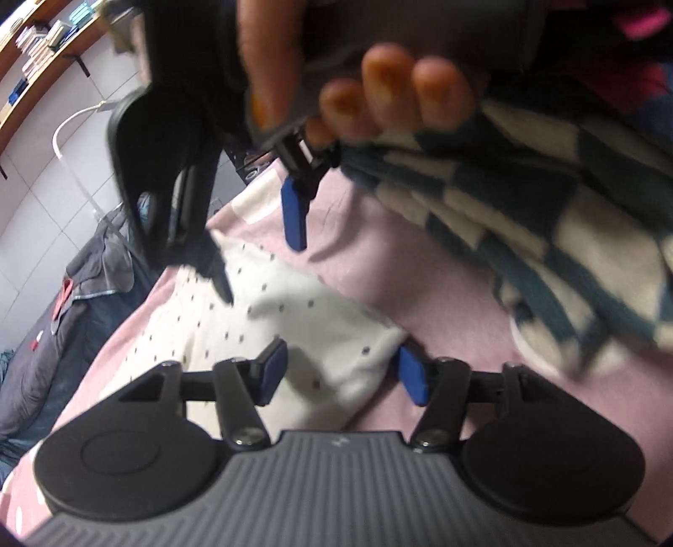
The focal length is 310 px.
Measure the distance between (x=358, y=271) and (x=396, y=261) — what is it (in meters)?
0.025

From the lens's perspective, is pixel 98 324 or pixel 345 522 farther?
pixel 98 324

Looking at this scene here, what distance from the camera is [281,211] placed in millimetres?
268

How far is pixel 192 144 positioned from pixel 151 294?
0.298m

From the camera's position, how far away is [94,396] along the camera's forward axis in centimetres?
28.9

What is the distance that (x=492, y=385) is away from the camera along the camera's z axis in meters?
0.083

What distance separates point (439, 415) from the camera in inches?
2.62

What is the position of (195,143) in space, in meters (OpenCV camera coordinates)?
(-0.060, -0.054, 0.113)

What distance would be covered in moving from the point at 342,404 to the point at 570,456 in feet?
0.318

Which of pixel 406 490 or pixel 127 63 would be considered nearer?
pixel 406 490

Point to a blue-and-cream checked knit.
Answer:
(526, 219)

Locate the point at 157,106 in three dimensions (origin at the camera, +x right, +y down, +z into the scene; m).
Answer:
(-0.070, -0.064, 0.093)

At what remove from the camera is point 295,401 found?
136mm

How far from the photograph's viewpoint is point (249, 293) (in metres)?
0.203

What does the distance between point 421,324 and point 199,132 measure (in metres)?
0.126

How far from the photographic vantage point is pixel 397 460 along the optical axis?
5.2 centimetres

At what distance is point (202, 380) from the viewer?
0.087 meters
